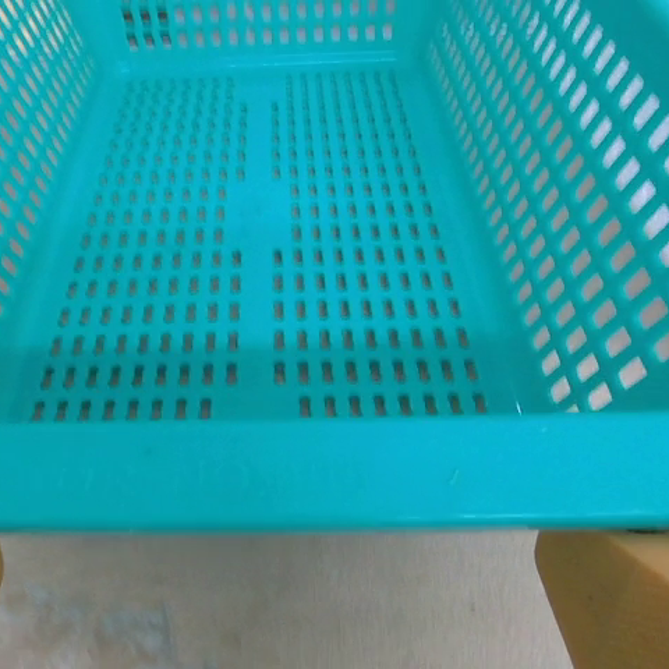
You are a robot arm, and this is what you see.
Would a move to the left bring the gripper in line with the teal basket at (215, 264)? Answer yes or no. Yes
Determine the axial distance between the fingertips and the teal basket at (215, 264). The forward distance from the fingertips along the gripper's axis to the teal basket at (215, 264) is 16.9 cm.
